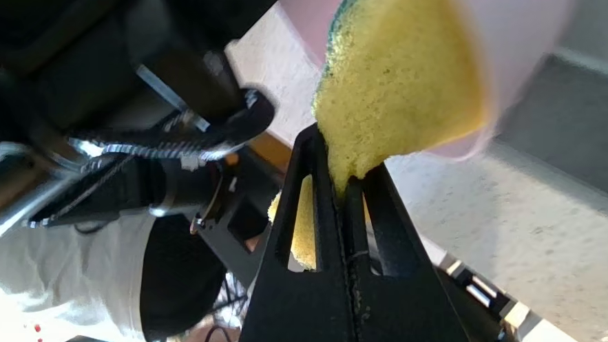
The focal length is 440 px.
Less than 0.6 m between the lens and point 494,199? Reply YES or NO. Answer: YES
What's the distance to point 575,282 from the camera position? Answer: about 0.291 m
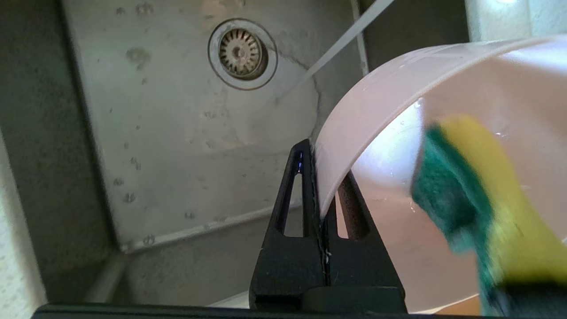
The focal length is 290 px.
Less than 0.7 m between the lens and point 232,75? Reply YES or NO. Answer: YES
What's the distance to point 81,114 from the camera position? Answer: about 0.382 m
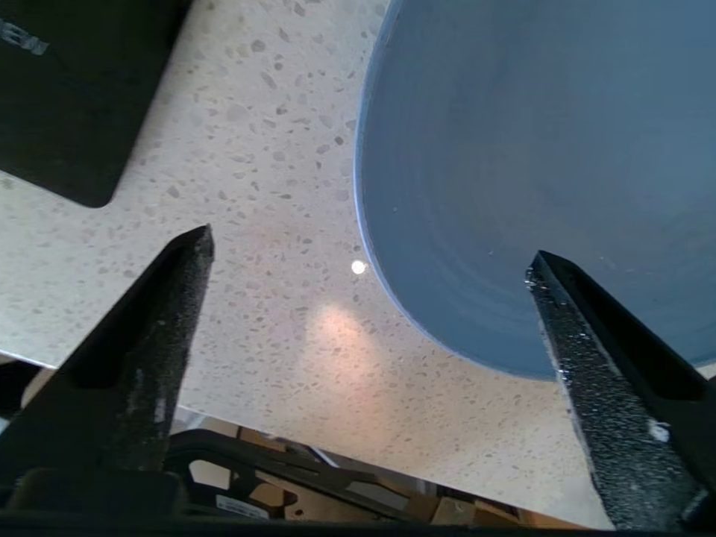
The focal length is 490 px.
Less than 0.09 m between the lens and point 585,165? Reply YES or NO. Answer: NO
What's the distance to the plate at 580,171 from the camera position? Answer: about 0.172 m
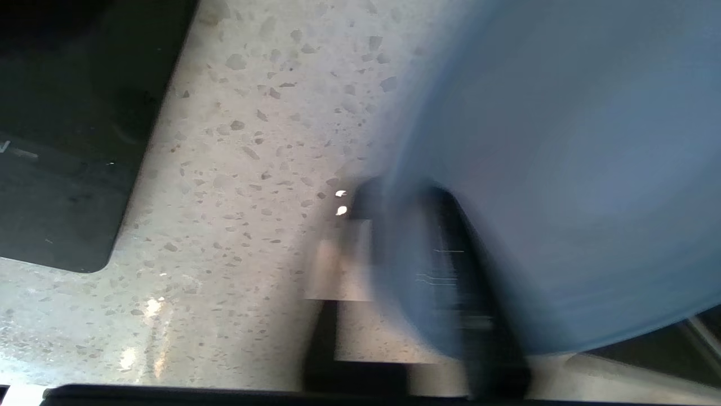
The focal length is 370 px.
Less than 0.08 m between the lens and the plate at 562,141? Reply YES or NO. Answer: NO
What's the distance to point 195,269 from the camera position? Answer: about 0.153 m
